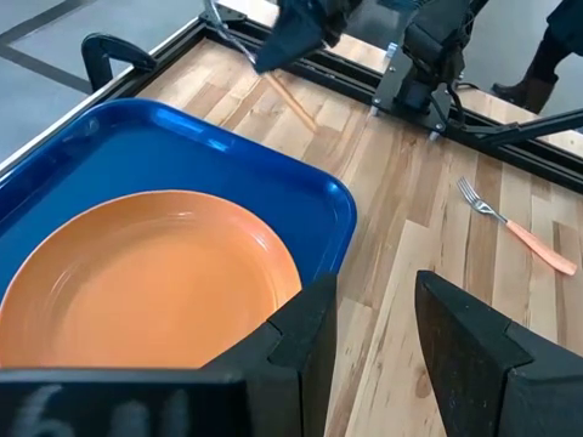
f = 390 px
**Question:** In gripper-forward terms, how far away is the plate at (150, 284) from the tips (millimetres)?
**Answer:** about 247mm

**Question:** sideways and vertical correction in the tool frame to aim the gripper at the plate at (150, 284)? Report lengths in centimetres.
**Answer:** left 20.6cm and down 13.6cm

